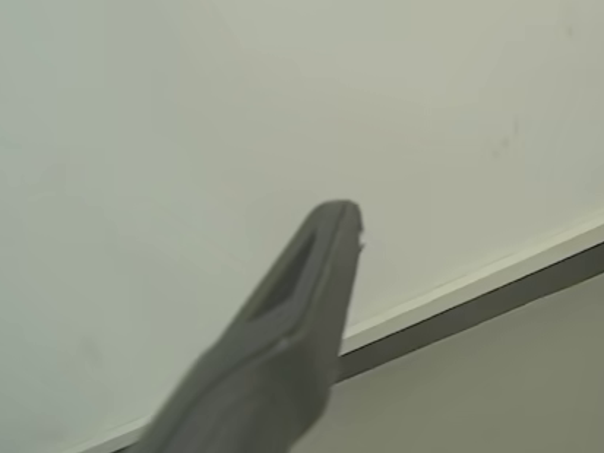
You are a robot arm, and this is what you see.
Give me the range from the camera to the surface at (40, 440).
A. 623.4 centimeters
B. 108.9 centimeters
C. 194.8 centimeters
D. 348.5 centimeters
B
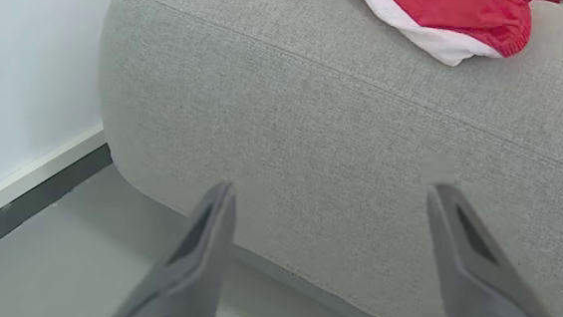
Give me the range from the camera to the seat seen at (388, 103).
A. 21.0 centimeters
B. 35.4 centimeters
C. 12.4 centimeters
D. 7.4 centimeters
B
